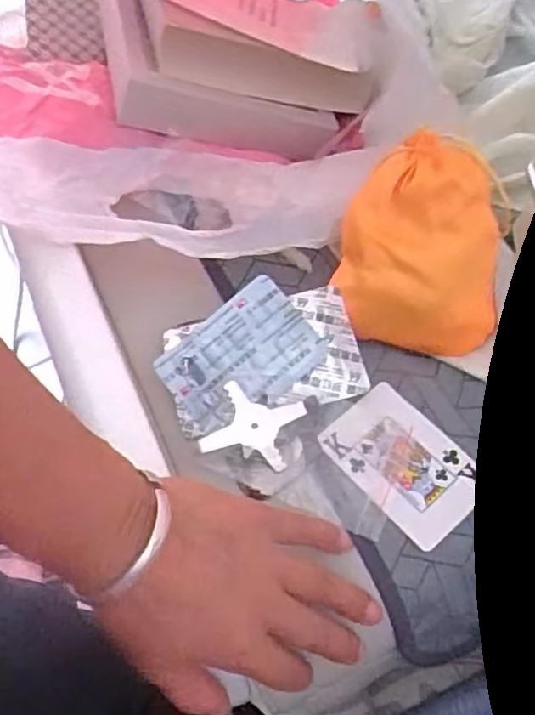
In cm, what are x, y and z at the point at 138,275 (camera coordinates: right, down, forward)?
(-7.9, -5.0, 40.4)

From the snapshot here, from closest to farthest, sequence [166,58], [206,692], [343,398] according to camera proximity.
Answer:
[206,692] < [343,398] < [166,58]

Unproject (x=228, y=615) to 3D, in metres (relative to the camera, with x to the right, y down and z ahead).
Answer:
(-0.017, 0.111, 0.280)

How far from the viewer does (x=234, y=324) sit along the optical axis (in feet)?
1.233

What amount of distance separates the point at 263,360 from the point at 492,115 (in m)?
0.271

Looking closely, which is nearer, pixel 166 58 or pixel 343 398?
pixel 343 398

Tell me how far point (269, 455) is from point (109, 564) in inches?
4.89

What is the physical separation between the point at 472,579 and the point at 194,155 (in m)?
0.323

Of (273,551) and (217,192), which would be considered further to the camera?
(217,192)

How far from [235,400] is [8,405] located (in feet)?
0.544

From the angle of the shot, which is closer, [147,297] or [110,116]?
[147,297]

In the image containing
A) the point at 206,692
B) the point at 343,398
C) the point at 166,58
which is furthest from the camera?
the point at 166,58

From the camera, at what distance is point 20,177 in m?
0.413

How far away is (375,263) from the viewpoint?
381 mm

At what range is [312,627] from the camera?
310 millimetres

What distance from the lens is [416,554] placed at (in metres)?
0.342

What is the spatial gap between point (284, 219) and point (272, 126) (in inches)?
3.28

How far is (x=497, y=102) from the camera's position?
0.495 metres

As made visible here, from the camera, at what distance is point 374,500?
354 millimetres

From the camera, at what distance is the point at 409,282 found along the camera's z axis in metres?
0.372

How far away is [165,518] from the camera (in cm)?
28.0

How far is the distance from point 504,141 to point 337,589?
341 mm

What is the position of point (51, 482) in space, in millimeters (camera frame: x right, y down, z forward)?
(-77, 45, 231)
